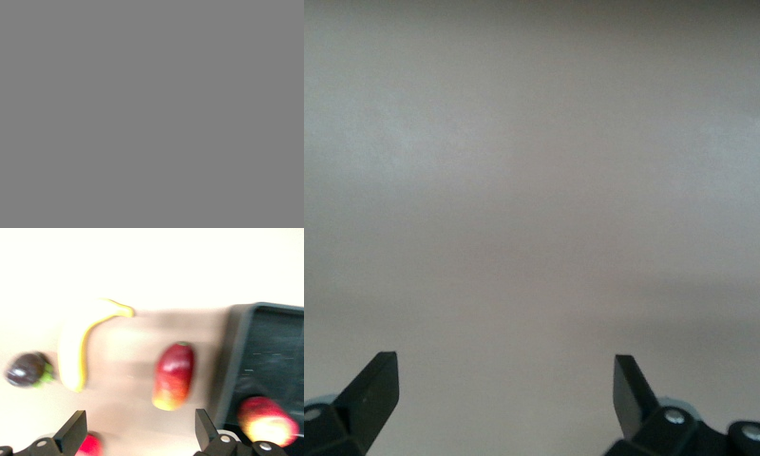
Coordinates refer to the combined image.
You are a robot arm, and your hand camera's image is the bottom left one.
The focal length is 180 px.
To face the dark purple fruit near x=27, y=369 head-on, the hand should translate 8.0 inches to the left and 0.2 inches up.
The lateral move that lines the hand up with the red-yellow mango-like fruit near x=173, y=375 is 1.6 inches to the right.
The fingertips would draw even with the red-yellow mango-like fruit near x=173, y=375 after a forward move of 4.4 inches.
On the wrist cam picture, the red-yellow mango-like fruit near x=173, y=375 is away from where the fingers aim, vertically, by 0.2 inches up.
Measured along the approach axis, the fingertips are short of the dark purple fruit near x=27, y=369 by 5.8 inches.
